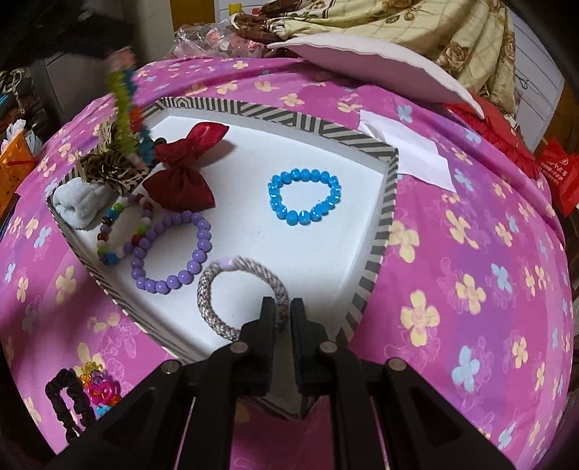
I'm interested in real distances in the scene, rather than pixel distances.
Pixel 451,225 and pixel 392,321 sit about 134 mm from each other.
The range from the camera to pixel 447,215 is 184 mm.
The camera is separated from pixel 151,78 by 423 mm.
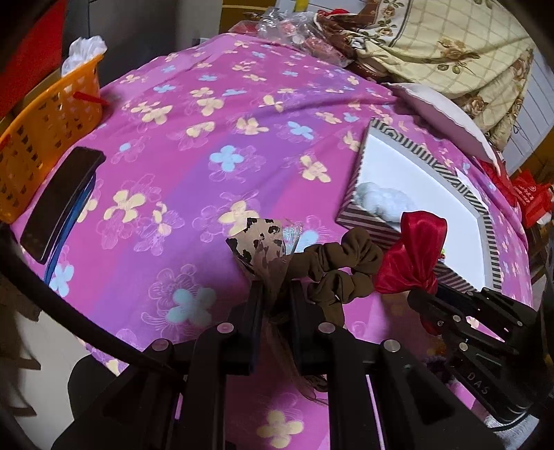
Pixel 350,177 and pixel 345,64 sit about 713 mm from each other.
The range from the camera to pixel 350,177 is 261 mm.
The camera is separated from pixel 435,97 by 367 mm.
